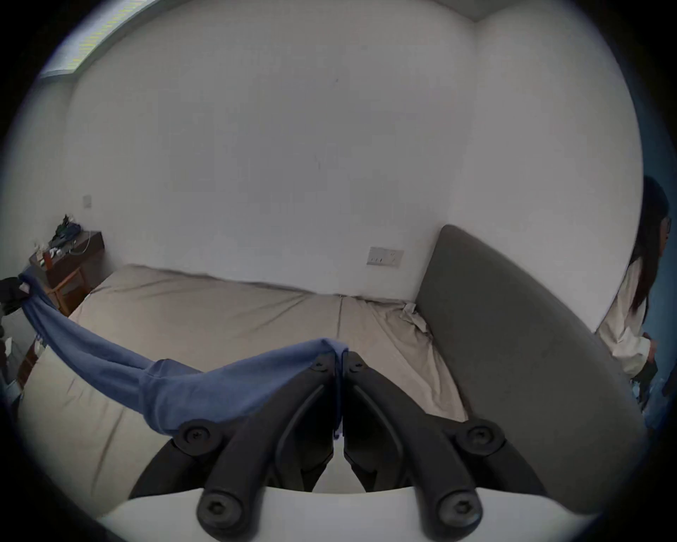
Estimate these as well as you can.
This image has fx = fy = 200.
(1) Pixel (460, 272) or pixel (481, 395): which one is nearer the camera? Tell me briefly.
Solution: pixel (481, 395)
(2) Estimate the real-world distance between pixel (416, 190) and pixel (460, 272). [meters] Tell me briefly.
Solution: Around 0.421 metres, point to point.
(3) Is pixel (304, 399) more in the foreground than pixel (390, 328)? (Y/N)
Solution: Y
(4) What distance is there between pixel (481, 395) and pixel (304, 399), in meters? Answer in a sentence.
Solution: They're about 0.746 metres apart.
